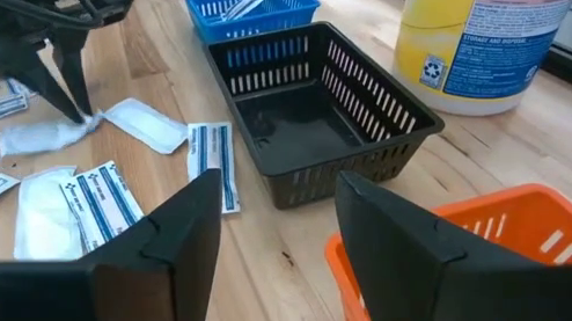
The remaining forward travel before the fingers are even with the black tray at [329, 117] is 191 millimeters.
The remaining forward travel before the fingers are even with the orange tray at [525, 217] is 50 millimeters.
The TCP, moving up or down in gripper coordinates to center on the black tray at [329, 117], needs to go 49 millimeters down.
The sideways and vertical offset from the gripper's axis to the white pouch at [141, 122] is 96 millimeters left and 56 millimeters down.
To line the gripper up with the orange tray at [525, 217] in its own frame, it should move 118 millimeters right and 46 millimeters down.
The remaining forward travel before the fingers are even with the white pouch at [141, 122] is 197 millimeters.
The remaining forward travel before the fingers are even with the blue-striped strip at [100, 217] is 107 millimeters.
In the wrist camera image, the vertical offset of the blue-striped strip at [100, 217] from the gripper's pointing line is 86 millimeters down.
